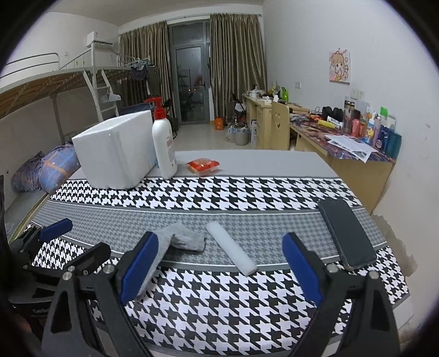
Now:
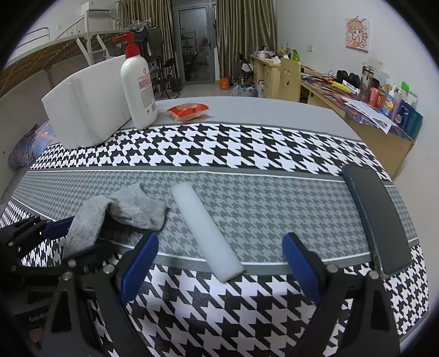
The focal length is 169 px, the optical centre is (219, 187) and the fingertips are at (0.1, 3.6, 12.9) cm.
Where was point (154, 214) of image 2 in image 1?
[198, 241]
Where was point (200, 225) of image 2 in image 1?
[229, 246]
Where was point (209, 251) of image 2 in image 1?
[237, 259]
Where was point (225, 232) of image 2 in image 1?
[243, 249]
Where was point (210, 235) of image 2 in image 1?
[236, 251]
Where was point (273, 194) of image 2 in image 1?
[270, 225]
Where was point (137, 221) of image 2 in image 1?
[189, 245]
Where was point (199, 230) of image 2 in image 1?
[228, 249]
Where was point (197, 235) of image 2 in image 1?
[228, 252]
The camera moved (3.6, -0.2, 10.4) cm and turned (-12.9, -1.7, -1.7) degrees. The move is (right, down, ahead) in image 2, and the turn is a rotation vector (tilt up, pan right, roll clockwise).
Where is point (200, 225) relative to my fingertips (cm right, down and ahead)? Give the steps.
In image 1: (229, 246)
Lens distortion: small
Without the rotation = (229, 246) rotated by (12.9, 1.7, 1.7) degrees = (232, 206)
Disparity in x = 232 - 200 = 32 px
Pixels from centre = 232 - 219 = 13 px
Depth = (focal length * move right - pixels from centre * move ahead) / disparity = (169 * 3.6 - 13 * 10.4) / 32 = (608.4 - 135.2) / 32 = 473.2 / 32 = 14.8 cm
Right of the camera = (x - centre x) * depth / focal length = (200 - 219) * 14.8 / 169 = -1.7 cm
Down from the camera = (y - centre y) * depth / focal length = (225 - 187) * 14.8 / 169 = 3.3 cm
Offset = (right, down, depth) - fingertips = (-1.7, 3.3, 14.8) - (0.1, 3.6, 12.9) = (-1.8, -0.3, 1.9) cm
Is that point where the fingertips would close? no
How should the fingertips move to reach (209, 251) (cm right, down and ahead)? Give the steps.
In image 1: (237, 259)
Lens distortion: too large to triangulate
Depth by eye ≈ 12.6 cm
Right of the camera ≈ -0.8 cm
Down from the camera ≈ 5.0 cm
Offset = (right, down, depth) - fingertips = (-0.8, 5.0, 12.6) - (0.1, 3.6, 12.9) = (-0.9, 1.4, -0.3) cm
Is that point where the fingertips would close? maybe
